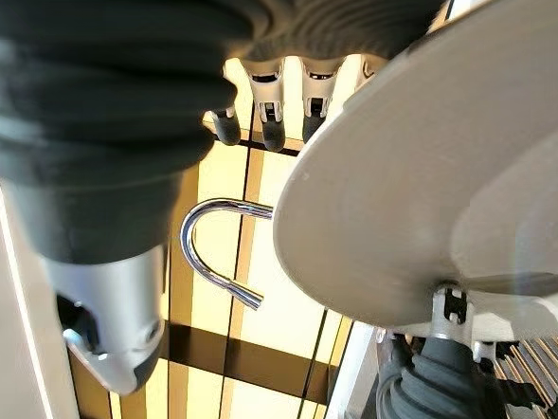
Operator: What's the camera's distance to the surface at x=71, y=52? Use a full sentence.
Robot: The surface at x=71, y=52 has a depth from the camera of 4.2 centimeters.
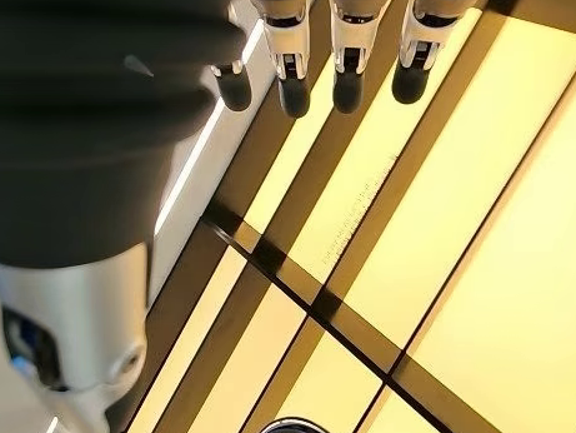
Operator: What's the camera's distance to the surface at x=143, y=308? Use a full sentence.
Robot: The surface at x=143, y=308 has a depth from the camera of 7.9 centimeters.
